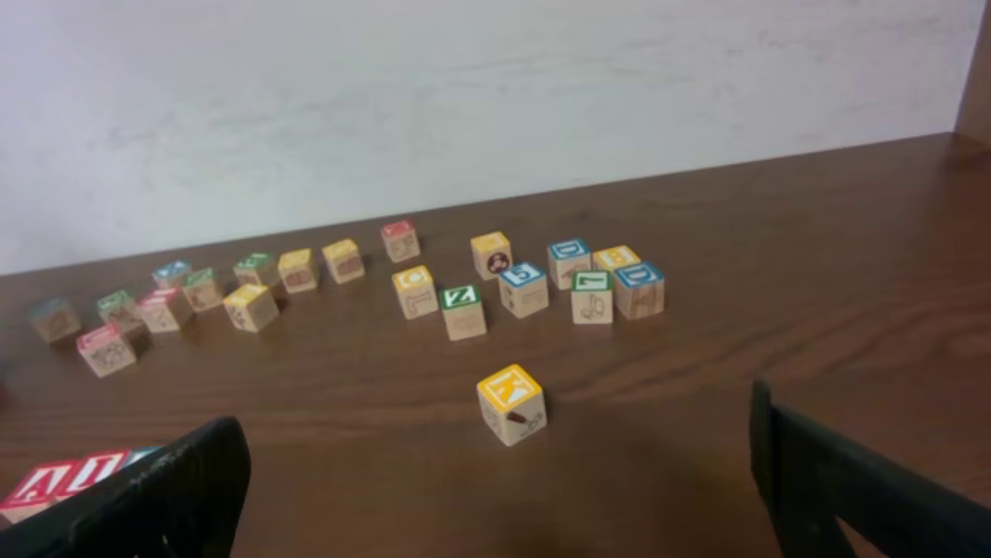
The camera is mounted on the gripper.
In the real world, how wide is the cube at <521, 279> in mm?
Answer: 37
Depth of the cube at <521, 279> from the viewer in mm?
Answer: 401
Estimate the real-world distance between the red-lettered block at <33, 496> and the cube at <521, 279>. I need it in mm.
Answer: 330
